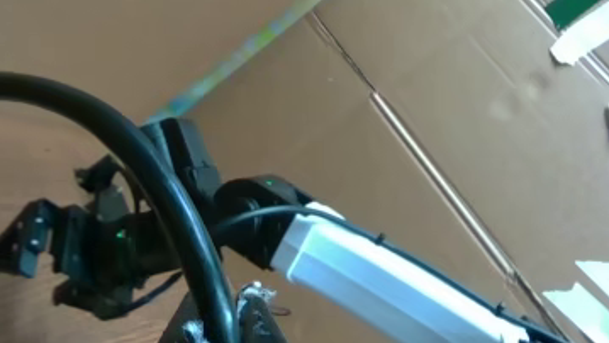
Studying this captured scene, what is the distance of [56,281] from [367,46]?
0.68 m

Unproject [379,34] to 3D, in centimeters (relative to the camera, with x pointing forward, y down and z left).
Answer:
(104.4, -25.7, -13.8)

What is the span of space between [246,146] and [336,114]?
19.4 centimetres

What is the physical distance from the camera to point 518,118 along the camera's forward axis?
967 mm

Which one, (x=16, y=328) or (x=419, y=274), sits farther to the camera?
(x=16, y=328)

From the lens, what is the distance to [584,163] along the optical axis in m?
0.94

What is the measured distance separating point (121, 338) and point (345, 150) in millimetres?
525

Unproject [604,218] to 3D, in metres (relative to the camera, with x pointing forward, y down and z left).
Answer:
(0.925, 0.069, -0.461)

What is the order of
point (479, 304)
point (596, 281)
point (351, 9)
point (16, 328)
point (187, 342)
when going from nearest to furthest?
point (187, 342), point (479, 304), point (16, 328), point (596, 281), point (351, 9)

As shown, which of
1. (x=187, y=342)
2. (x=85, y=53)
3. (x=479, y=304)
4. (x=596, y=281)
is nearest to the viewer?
(x=187, y=342)

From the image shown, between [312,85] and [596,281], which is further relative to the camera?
[312,85]

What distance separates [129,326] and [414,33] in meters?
0.70

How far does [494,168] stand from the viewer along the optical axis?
974 mm

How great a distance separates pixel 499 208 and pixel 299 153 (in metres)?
0.36

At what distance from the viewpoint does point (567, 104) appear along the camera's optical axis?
0.95 metres

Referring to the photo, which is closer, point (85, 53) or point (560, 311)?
point (85, 53)

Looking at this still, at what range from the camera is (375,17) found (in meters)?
1.05

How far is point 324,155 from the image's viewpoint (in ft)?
3.49

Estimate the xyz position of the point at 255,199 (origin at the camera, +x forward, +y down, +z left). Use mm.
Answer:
(432, 21, 39)

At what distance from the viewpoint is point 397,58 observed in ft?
3.38

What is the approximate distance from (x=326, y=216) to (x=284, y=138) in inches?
26.00

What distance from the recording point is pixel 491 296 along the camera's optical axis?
3.175 ft

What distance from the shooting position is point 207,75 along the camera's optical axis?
110.0 cm
